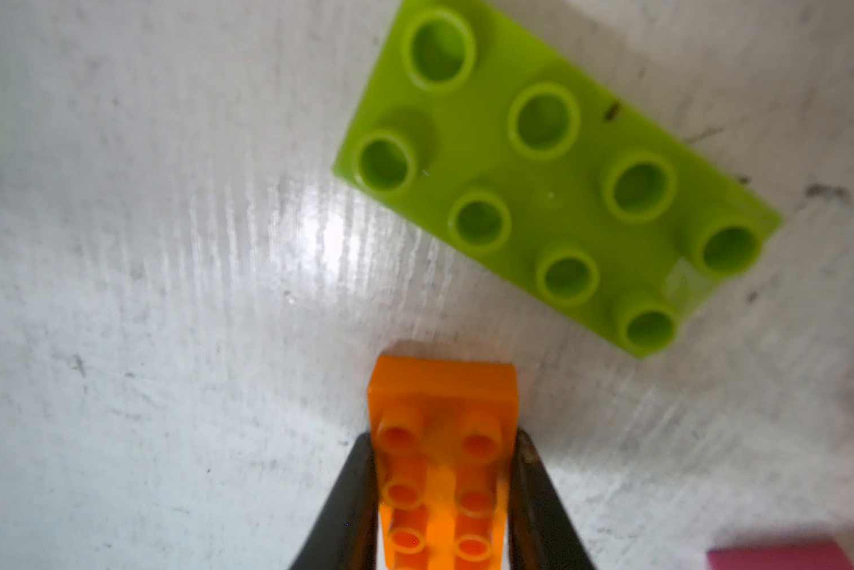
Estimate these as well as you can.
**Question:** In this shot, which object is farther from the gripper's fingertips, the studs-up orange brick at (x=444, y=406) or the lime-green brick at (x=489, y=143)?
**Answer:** the lime-green brick

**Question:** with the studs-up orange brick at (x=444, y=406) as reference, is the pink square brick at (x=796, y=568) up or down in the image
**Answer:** down

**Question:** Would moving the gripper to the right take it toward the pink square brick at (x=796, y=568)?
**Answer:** yes

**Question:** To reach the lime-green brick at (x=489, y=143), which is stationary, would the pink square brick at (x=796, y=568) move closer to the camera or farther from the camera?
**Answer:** closer

